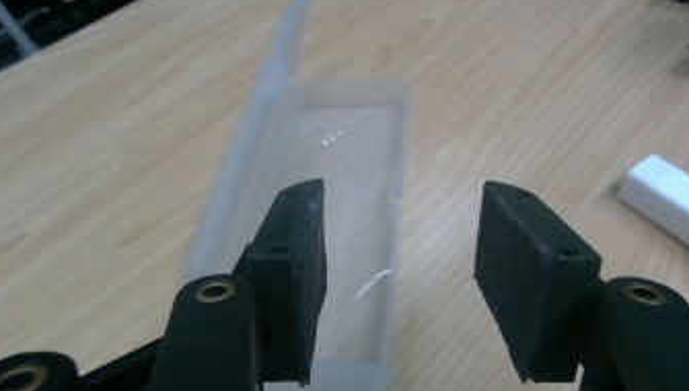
The spot at (x=155, y=194) has a depth from the camera of 26.3 centimetres.
The distance between the lens and the spot at (x=243, y=64) is 33.1 centimetres.
From where the picture was taken, the spot at (x=404, y=112) is about 27.3 centimetres away.
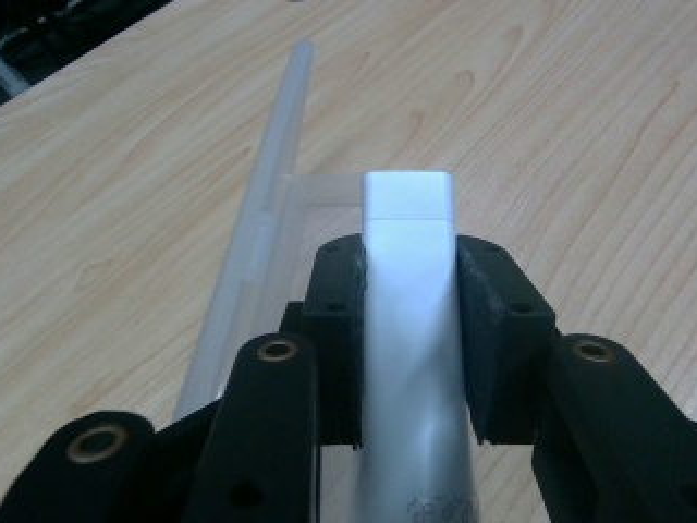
The spot at (x=421, y=29) has a depth from the camera of 29.2 centimetres.
The distance between the lens and the table @ (x=608, y=142) is 21.8 centimetres.
From where the picture was taken, the silver bar @ (x=404, y=286) is about 9.5 centimetres away.
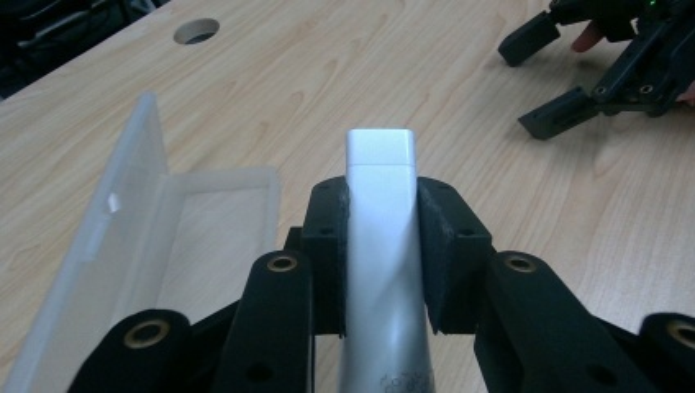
The slim silver-white bar @ (x=377, y=238) has a depth from the camera of 9.3 centimetres.
The distance between the lens and the spot at (x=223, y=289) is 20.4 centimetres.
From where the picture was taken, the spot at (x=286, y=41) is about 34.1 centimetres away.
